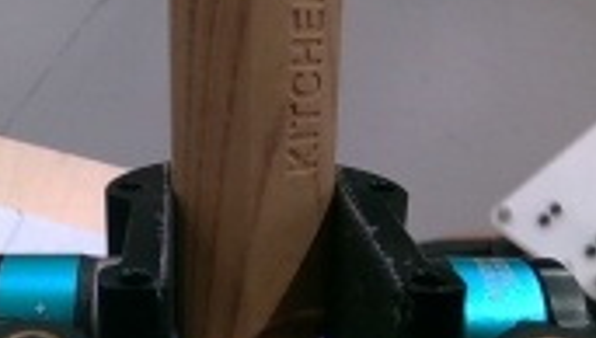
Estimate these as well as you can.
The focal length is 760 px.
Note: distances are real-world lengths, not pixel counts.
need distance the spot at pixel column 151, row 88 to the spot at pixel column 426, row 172 They're about 0.685 m apart.
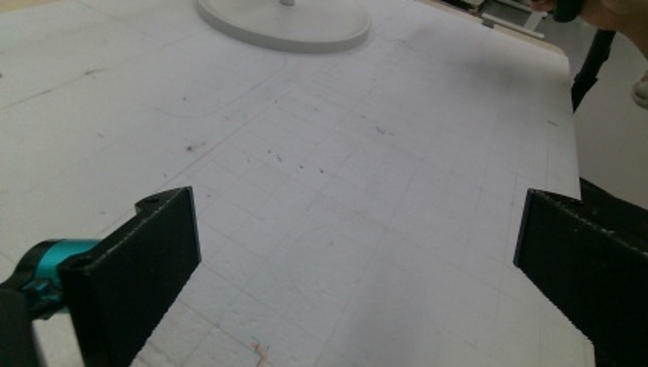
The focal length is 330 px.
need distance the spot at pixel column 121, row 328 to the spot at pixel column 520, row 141 They're about 0.333 m apart.
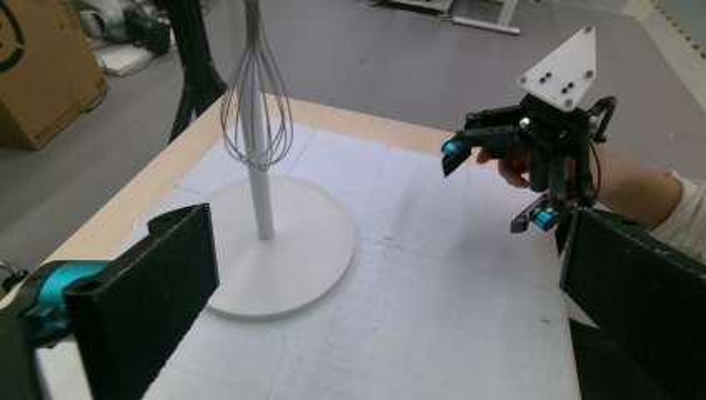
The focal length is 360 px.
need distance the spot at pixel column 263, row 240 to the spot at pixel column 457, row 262 They're about 0.230 m apart.
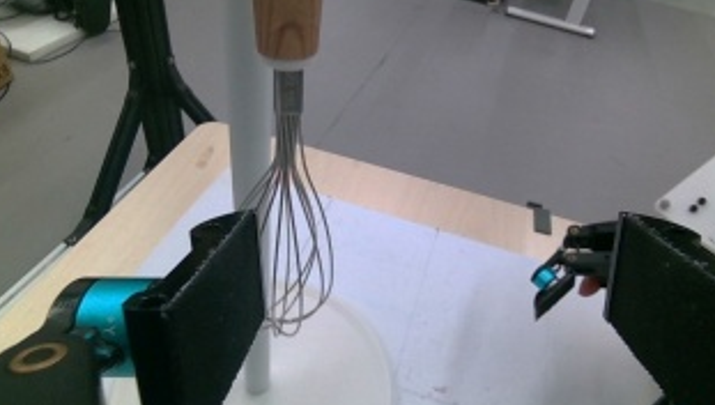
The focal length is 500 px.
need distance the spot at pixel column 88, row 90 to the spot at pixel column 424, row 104 They're about 1.184 m apart.
